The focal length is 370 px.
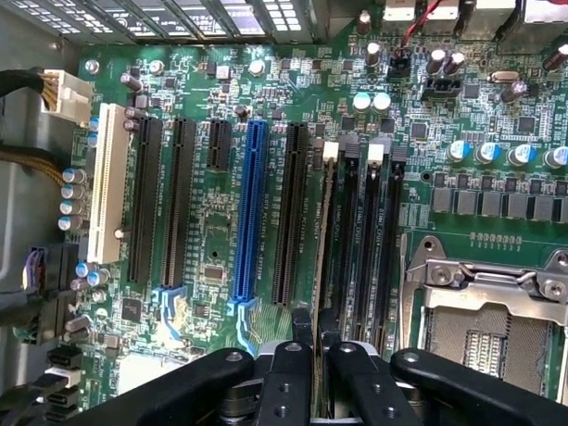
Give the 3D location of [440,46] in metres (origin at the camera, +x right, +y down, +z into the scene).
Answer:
(0.074, -0.079, 0.171)

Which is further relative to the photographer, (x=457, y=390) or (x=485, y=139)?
(x=485, y=139)

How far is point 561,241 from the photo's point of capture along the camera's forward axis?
0.160 metres

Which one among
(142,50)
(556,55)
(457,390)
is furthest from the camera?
(142,50)

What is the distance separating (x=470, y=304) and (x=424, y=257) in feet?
0.090

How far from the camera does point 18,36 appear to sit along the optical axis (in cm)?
18.5

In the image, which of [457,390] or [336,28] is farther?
[336,28]

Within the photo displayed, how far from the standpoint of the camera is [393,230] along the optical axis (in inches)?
6.77

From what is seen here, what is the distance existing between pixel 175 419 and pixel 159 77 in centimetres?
17.7

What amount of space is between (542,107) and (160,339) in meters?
0.222

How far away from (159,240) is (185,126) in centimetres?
6.4

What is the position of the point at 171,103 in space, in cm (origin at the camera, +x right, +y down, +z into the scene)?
(-6.2, -6.1, 20.1)

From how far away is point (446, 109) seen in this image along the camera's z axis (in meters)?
0.171

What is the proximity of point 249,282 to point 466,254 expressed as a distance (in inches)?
4.10

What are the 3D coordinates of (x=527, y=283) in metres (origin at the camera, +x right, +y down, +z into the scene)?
(0.108, 0.031, 0.160)

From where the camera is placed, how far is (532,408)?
77mm

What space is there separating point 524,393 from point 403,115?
0.128m

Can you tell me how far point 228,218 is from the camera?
7.63 inches

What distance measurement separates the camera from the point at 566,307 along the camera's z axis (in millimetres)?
153

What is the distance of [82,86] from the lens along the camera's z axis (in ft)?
0.661

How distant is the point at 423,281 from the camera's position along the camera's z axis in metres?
0.169

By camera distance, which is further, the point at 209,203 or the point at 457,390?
the point at 209,203

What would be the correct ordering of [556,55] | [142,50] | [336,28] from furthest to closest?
1. [142,50]
2. [336,28]
3. [556,55]
